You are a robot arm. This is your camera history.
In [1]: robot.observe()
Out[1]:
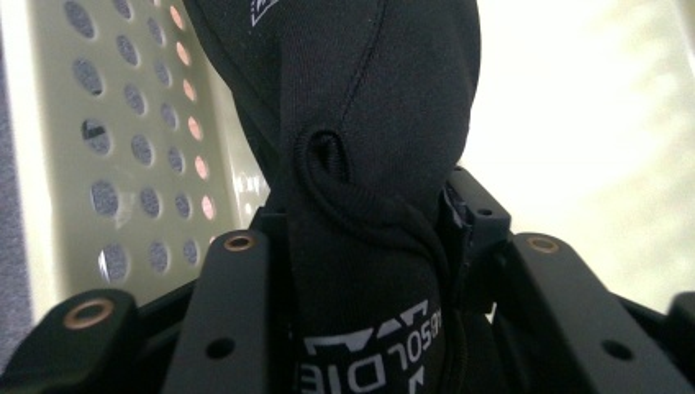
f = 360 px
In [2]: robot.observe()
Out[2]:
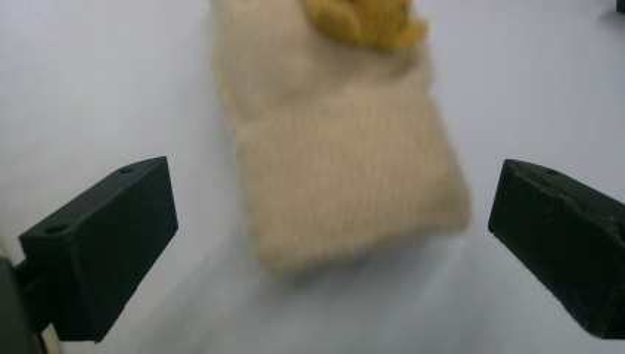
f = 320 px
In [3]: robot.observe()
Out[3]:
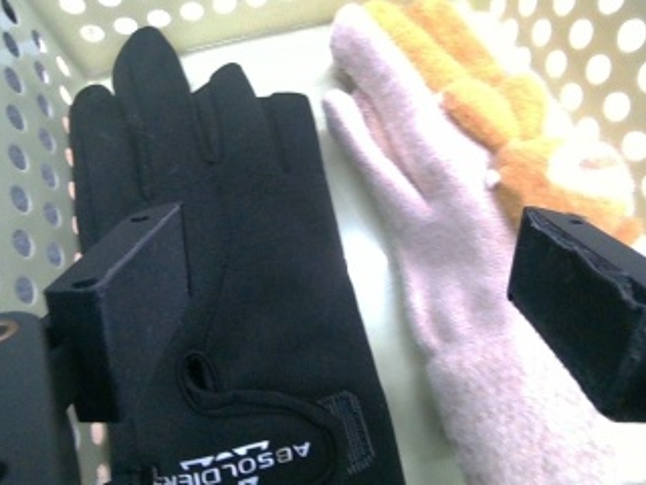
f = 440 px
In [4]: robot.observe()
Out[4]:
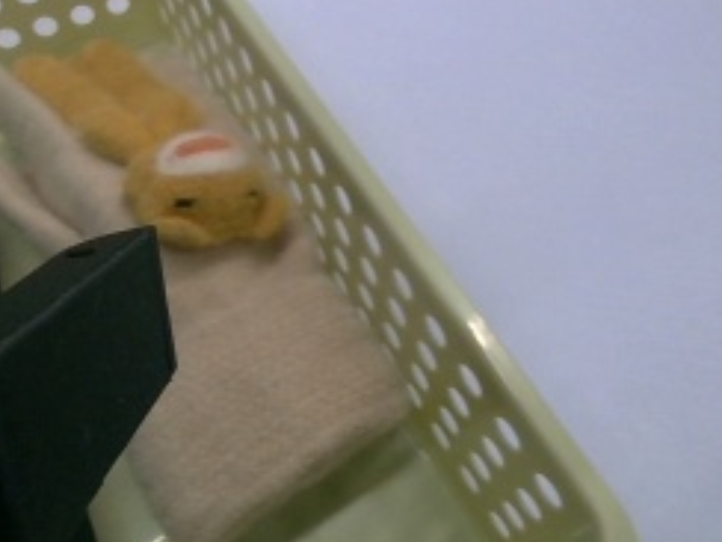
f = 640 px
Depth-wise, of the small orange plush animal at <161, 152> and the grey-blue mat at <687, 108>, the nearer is the small orange plush animal.
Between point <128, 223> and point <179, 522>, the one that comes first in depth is point <179, 522>.
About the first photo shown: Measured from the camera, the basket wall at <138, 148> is 10.0 centimetres away.
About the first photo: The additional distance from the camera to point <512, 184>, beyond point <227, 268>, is 6.6 centimetres.
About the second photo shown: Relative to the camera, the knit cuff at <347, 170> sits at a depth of 10.4 centimetres.
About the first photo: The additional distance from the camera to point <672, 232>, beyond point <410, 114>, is 5.8 centimetres.
